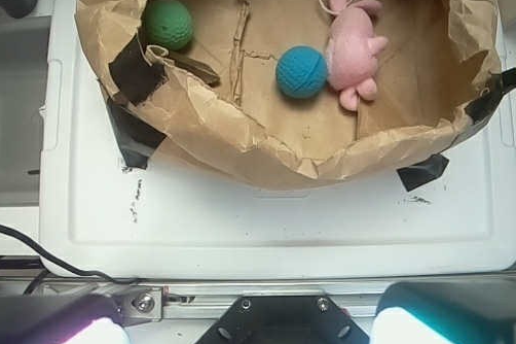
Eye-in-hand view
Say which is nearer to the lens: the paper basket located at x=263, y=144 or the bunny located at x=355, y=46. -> The paper basket
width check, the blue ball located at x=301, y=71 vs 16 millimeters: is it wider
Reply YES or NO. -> YES
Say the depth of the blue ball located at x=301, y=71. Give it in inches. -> 10.0 inches
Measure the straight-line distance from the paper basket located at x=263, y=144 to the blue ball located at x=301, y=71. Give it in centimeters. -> 12.6 centimeters
